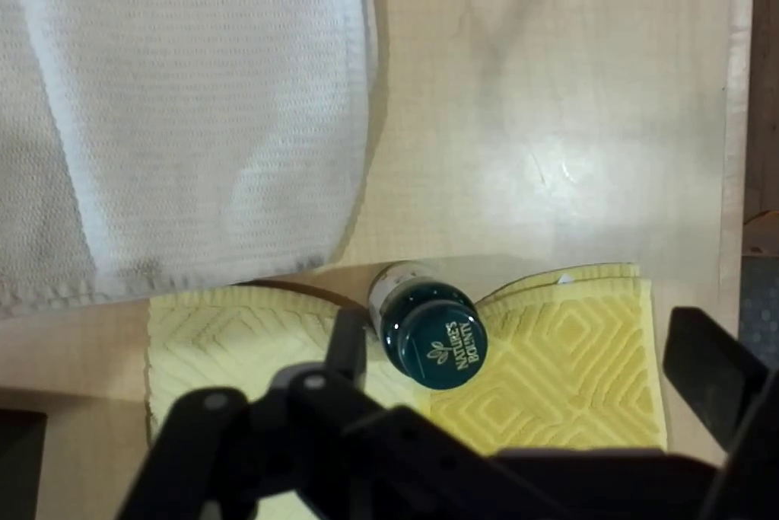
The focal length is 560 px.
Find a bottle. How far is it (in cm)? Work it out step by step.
Pixel: (427, 322)
Opposite edges: (396, 367), (454, 287)
Span in the image = √((454 − 396)² + (367 − 287)²) = 99 px
Actual span ≈ 4.7 cm
Depth = focal length × actual span / span in the image = 560 × 4.7 / 99 = 26.6 cm
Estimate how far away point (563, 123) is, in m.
0.352
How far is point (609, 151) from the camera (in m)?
0.361
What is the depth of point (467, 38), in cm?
33.2
